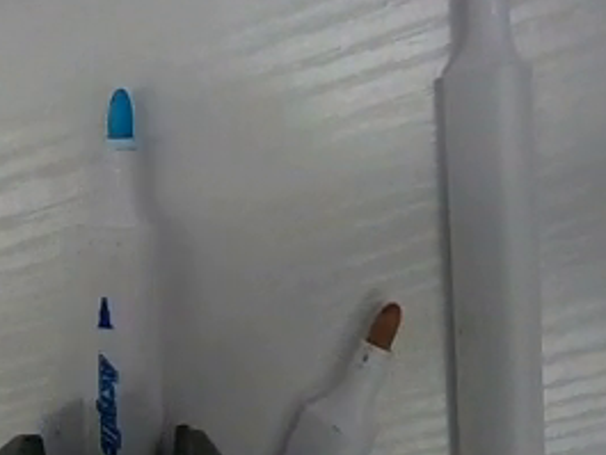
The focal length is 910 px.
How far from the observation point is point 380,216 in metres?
0.15

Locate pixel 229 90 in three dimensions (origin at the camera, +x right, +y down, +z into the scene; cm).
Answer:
(-1.2, -2.1, 14.5)

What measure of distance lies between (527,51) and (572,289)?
38 millimetres

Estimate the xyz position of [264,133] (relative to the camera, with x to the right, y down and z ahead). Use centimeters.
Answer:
(-0.6, -1.5, 14.6)

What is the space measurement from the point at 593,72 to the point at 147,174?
7.0cm

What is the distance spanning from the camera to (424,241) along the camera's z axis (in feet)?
0.49

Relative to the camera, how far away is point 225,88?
145 mm

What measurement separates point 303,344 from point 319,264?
0.01 meters

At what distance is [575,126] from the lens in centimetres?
15.1

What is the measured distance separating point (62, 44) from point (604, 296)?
0.10 metres

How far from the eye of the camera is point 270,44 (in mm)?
145

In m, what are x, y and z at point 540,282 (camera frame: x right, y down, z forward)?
(0.037, 0.009, 0.151)

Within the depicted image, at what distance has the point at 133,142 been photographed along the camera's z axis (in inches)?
5.61

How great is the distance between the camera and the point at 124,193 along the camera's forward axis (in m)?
0.14

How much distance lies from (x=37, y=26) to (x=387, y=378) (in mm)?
79

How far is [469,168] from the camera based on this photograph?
0.15 meters

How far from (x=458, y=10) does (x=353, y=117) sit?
22 mm

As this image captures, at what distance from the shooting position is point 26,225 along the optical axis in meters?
0.14
